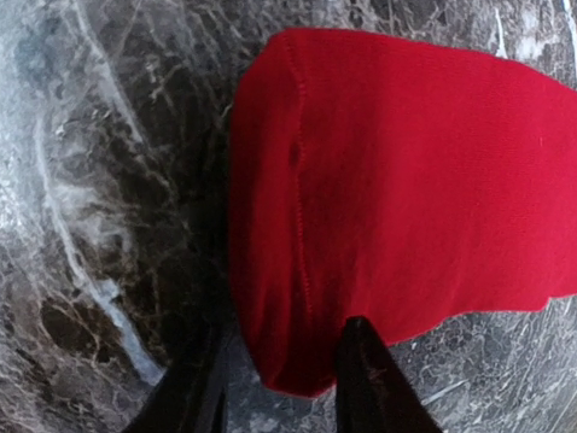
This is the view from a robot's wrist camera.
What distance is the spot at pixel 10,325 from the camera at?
0.073 m
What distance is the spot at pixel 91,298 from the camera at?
0.079 m
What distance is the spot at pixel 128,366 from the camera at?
0.087 m
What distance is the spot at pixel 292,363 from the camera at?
0.093 m
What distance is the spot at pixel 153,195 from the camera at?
0.078 m
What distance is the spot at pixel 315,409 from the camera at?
0.116 m
